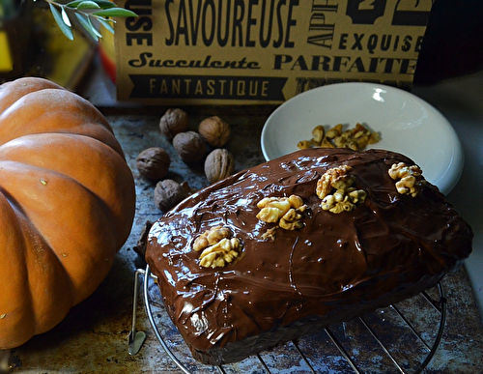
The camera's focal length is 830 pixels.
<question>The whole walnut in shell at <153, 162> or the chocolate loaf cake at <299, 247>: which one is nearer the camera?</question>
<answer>chocolate loaf cake</answer>
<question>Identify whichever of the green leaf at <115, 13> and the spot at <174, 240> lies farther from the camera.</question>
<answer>green leaf at <115, 13></answer>
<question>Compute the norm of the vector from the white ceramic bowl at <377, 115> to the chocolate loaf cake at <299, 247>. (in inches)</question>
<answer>11.8</answer>
